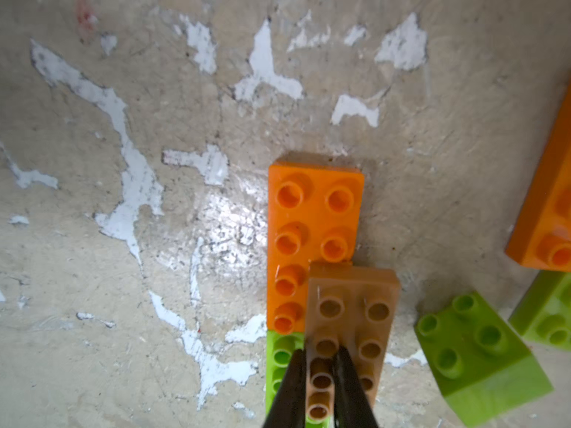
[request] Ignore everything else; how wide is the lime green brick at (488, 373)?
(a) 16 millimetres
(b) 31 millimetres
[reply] b
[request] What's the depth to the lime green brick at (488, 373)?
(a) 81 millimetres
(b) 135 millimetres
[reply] a
